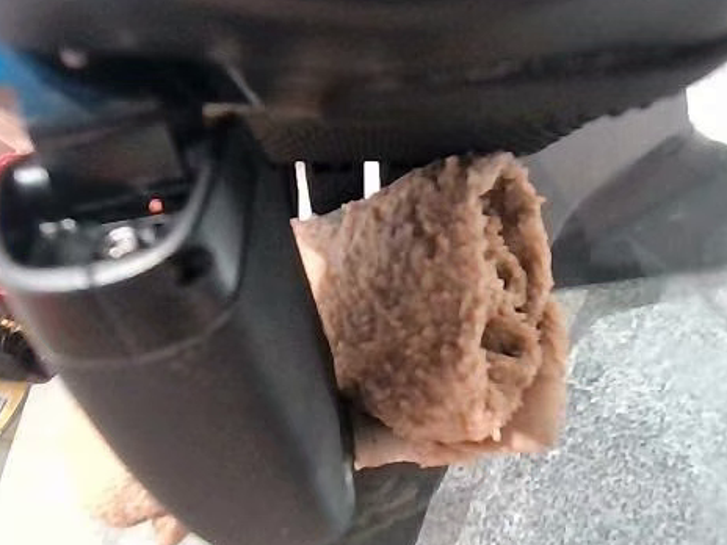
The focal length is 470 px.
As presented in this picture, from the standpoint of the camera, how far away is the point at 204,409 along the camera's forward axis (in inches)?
2.52

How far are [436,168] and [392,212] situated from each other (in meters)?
0.010

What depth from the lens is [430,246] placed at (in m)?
0.074

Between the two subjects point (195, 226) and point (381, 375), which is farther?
point (381, 375)

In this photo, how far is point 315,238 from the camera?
0.319 ft

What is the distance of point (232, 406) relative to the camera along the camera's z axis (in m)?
0.065

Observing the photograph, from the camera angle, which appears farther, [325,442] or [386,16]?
[325,442]

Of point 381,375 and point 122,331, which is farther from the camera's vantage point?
point 381,375

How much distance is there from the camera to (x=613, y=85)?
2.24 inches

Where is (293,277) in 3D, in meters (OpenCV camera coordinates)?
(-0.010, 0.001, 0.070)

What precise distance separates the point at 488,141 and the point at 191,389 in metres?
0.054

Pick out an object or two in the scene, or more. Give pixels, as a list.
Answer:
- fuzzy cloth [442, 303]

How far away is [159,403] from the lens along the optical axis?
6.2 centimetres

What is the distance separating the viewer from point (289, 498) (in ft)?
0.254

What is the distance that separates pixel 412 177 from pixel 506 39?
29mm

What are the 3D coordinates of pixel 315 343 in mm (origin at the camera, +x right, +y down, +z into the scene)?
(-8, 11, 75)

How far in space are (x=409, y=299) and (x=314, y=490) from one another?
36 millimetres

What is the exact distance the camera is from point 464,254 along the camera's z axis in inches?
2.83
